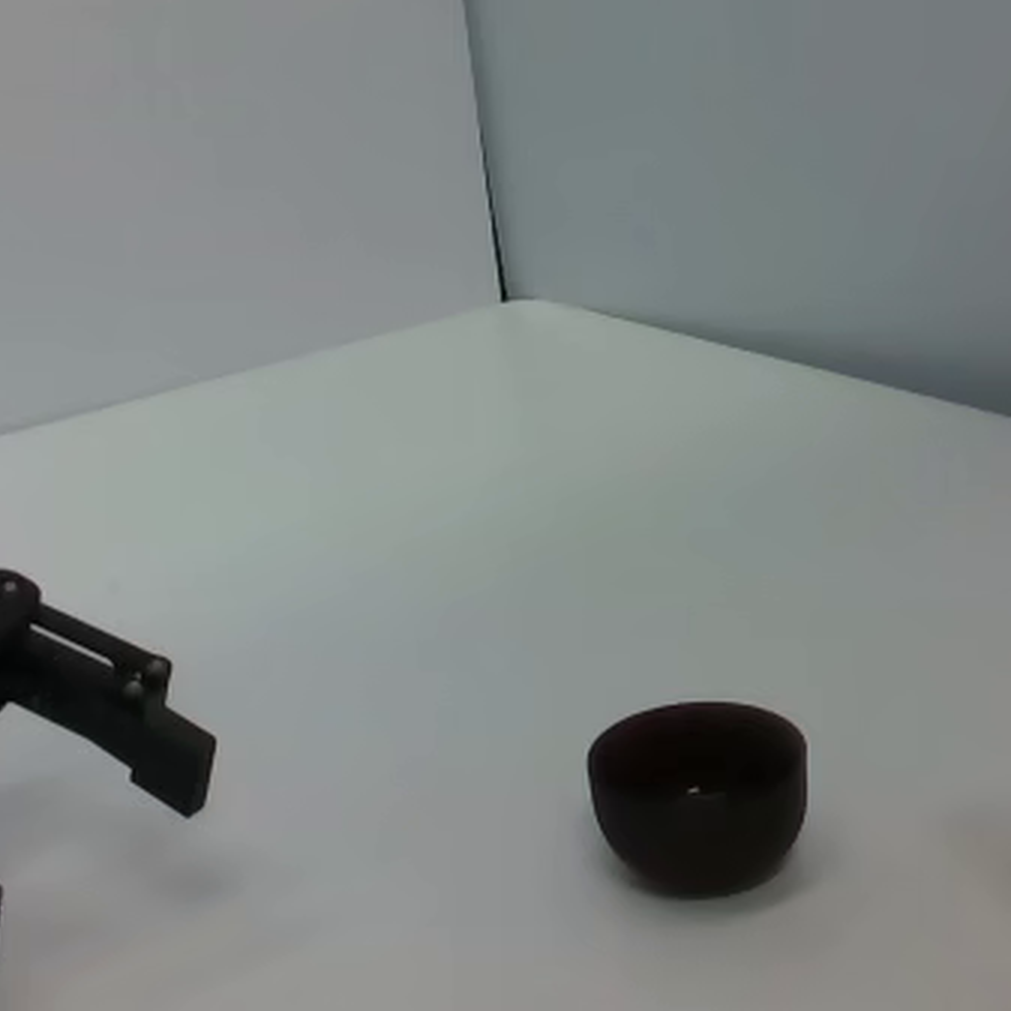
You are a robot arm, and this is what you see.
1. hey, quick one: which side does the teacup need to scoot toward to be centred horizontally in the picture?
left
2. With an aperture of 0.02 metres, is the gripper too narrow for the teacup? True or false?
true
